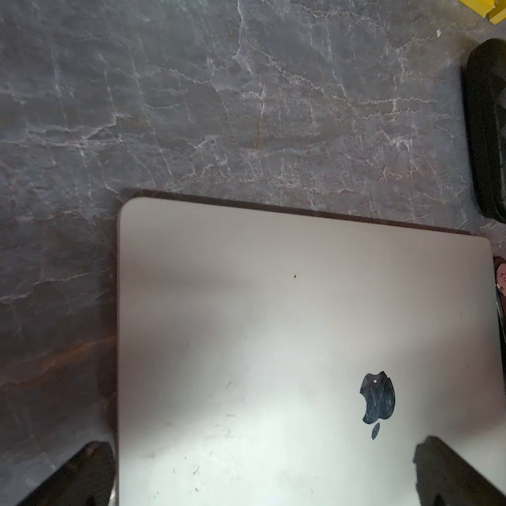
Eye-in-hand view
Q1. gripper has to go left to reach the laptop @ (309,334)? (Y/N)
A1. N

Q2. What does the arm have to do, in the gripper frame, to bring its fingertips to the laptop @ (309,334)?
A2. right by 1.0 inches / down by 1.0 inches / forward by 3.5 inches

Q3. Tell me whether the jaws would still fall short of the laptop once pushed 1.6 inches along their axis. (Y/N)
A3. Y

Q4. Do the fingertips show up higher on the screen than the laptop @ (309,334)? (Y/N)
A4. N

